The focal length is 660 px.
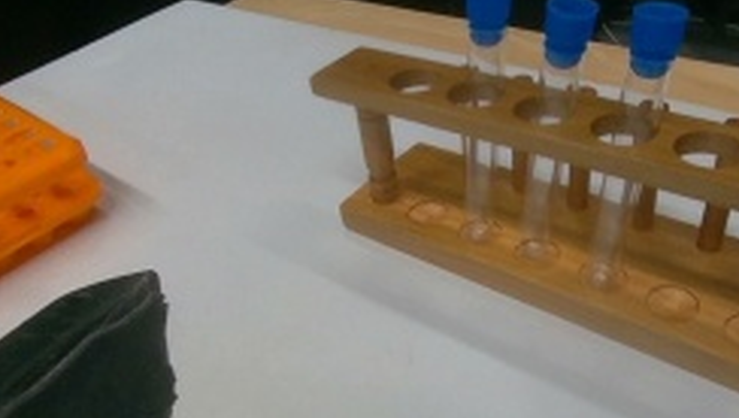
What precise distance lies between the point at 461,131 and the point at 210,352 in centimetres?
14.4

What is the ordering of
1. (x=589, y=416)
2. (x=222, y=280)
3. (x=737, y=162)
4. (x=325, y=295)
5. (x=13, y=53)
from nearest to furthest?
(x=737, y=162)
(x=589, y=416)
(x=325, y=295)
(x=222, y=280)
(x=13, y=53)

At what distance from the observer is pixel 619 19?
6.441 feet

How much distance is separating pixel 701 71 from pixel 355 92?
0.987 feet

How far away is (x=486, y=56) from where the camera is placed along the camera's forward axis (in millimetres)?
246

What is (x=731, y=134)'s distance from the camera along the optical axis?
0.21m

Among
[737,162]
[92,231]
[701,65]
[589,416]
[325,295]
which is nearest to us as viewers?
[737,162]

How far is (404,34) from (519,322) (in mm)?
368

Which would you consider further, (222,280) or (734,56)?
(734,56)

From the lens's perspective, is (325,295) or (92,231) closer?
(325,295)

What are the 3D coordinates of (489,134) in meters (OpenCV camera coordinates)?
(0.045, -0.027, 0.244)

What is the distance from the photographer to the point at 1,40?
3.666ft

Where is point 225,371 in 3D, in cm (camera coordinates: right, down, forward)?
(-6.0, 6.9, 27.9)

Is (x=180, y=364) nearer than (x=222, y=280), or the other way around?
(x=180, y=364)

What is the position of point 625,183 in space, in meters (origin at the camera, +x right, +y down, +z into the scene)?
(0.092, -0.009, 0.231)

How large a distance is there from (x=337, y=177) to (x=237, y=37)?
0.25m

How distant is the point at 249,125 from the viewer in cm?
45.2

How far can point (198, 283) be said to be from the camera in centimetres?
32.9

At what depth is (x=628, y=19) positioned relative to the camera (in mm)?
1964

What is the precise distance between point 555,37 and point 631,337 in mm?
119

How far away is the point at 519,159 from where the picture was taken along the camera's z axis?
1.020 ft

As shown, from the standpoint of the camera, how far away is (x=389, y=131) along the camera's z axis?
307mm

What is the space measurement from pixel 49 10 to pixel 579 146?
46.21 inches
